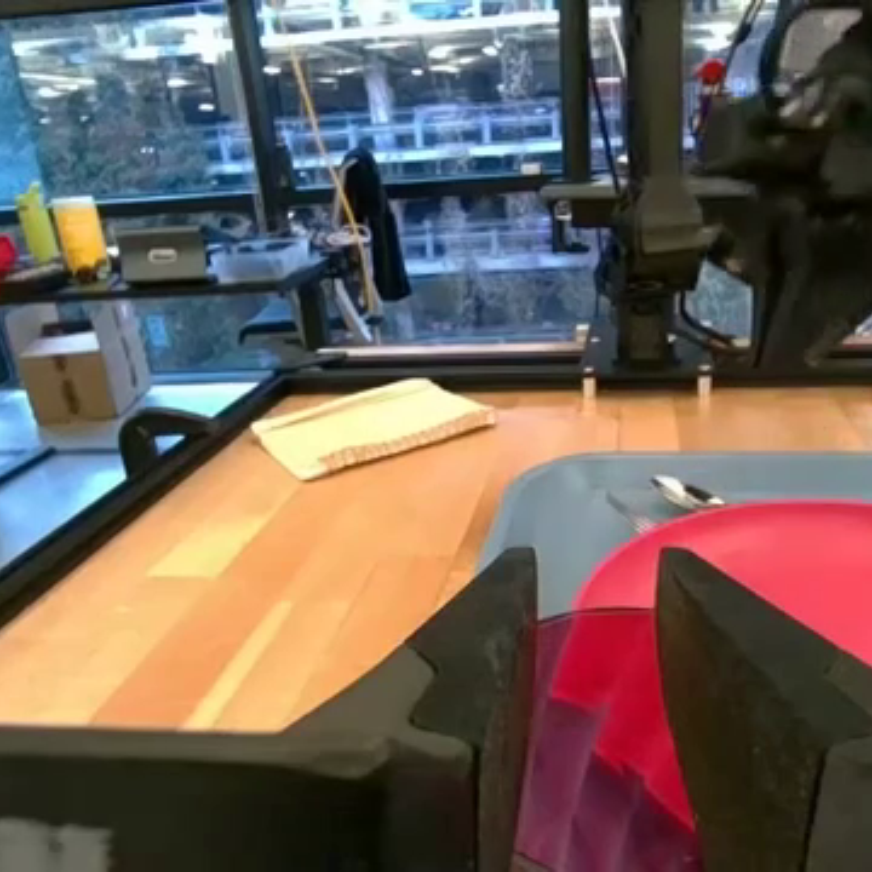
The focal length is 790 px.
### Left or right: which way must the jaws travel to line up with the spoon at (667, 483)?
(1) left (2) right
(2) right

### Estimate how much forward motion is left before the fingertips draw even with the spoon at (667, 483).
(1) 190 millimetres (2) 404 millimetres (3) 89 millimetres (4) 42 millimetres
(2) 404 millimetres

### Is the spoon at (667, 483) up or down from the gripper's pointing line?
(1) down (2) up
(1) down

